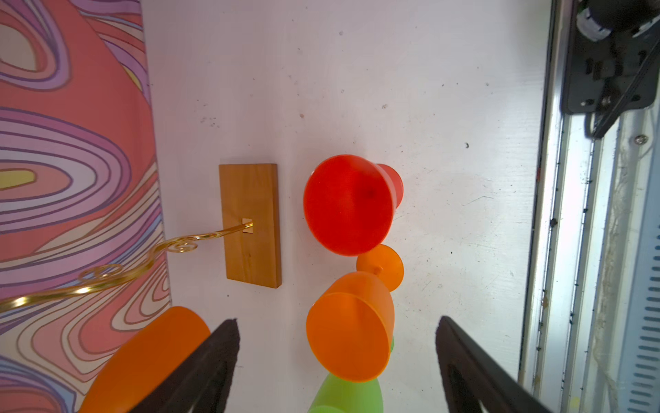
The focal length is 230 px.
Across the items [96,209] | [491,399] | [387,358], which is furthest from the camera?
[96,209]

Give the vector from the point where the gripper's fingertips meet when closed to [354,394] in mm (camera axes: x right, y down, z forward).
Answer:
(22, 117, 121)

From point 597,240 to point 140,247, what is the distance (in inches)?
31.93

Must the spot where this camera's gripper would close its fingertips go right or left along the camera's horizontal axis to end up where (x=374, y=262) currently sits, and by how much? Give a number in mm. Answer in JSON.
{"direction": "right", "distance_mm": 69}

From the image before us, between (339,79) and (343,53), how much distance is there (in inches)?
1.37

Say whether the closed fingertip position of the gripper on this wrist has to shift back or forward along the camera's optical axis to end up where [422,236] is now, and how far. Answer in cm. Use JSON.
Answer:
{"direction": "forward", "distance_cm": 24.4}

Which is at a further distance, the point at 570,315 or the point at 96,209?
the point at 96,209

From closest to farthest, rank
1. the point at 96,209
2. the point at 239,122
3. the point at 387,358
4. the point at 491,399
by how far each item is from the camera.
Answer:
1. the point at 491,399
2. the point at 387,358
3. the point at 239,122
4. the point at 96,209

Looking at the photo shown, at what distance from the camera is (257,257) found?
0.435m

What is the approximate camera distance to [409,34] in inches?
12.46

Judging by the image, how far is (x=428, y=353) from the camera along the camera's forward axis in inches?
13.97

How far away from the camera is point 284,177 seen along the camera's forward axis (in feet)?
1.370

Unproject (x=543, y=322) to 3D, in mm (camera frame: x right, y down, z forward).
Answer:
(274, 144, 296)

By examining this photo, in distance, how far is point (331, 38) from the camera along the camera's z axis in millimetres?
357

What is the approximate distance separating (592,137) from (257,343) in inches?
24.03

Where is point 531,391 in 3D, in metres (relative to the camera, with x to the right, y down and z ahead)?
(0.271, 0.239, 0.311)

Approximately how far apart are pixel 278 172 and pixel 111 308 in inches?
18.44

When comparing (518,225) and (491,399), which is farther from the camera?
(518,225)

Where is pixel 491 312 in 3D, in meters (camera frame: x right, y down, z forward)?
(0.221, 0.142, 0.317)

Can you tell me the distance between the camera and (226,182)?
1.439 ft

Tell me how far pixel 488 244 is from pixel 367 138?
218 millimetres

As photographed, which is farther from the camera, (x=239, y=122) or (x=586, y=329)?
(x=239, y=122)

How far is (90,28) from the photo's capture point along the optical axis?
0.453 m

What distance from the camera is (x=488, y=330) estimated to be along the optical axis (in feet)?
1.053

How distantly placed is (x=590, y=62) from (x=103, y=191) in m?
0.801

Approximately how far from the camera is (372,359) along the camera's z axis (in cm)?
20.9

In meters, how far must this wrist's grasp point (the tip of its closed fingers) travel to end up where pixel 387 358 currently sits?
0.139
